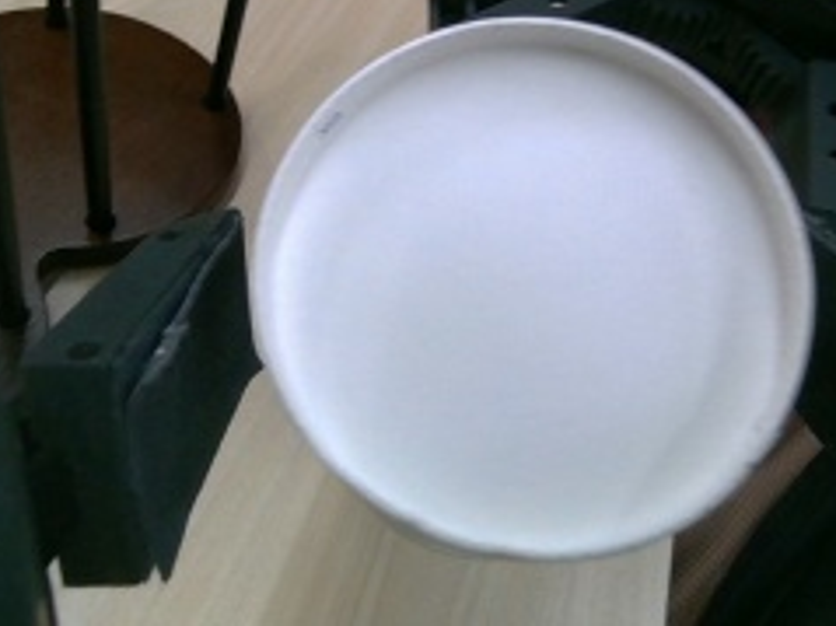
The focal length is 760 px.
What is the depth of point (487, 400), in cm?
7.2
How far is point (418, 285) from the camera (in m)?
0.08
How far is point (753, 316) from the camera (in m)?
0.07
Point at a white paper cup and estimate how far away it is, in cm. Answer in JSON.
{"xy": [533, 271], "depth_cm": 7.6}
